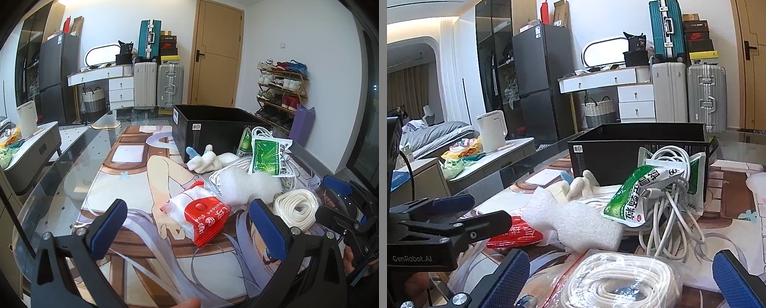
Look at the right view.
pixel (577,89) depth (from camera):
7.5 ft.
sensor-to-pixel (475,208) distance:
1.1 ft.
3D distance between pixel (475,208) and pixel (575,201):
0.7 ft.
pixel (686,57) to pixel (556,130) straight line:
5.1 ft.
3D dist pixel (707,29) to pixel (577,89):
4.7 ft.
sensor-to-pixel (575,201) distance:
0.6 ft.
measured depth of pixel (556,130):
8.2 ft.
